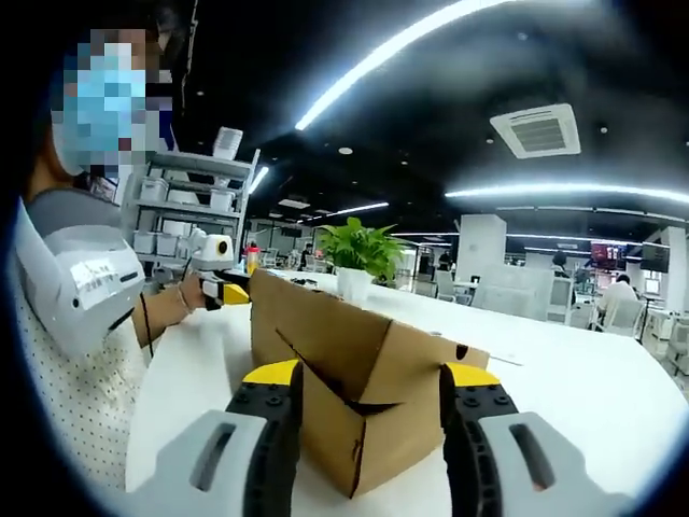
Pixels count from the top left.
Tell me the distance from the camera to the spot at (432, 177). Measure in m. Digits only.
3.74
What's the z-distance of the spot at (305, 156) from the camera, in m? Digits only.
3.66
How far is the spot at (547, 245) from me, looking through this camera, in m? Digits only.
4.40
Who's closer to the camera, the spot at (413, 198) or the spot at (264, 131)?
spot at (264, 131)
